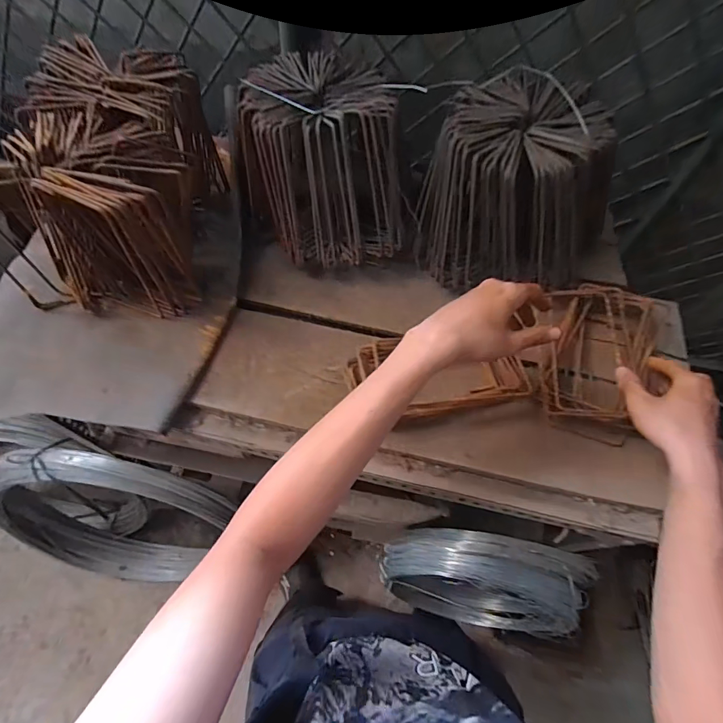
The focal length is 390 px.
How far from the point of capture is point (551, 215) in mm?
502

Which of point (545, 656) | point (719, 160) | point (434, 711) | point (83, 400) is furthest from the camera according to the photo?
point (545, 656)

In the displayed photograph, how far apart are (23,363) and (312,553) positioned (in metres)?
1.098

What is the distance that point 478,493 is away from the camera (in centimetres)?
49.5

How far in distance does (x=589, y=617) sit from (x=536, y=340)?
43.65 inches

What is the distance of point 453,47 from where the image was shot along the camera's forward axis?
0.721 meters

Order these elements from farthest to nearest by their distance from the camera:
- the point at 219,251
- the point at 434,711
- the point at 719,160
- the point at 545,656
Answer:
1. the point at 545,656
2. the point at 719,160
3. the point at 219,251
4. the point at 434,711

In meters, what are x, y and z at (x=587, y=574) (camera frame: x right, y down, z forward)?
(0.406, 0.381, 0.700)

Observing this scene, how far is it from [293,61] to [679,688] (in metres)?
0.826

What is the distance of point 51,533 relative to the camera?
116.7 centimetres

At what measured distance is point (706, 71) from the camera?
68.0cm

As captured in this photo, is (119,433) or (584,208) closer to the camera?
(584,208)

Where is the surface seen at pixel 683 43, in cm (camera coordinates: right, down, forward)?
(53.6, -52.9, 64.9)

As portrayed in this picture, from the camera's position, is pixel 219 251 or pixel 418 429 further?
pixel 219 251

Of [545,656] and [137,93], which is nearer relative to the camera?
[137,93]

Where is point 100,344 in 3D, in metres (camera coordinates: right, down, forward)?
(-0.369, -0.024, 0.552)

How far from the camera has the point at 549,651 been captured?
1.120 metres

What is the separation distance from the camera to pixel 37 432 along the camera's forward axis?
100.6cm

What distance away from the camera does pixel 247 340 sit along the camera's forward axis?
0.556 metres

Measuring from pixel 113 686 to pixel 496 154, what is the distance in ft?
1.910

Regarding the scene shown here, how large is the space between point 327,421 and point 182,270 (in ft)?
1.032

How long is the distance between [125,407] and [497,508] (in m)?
0.494

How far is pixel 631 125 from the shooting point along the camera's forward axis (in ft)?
2.551
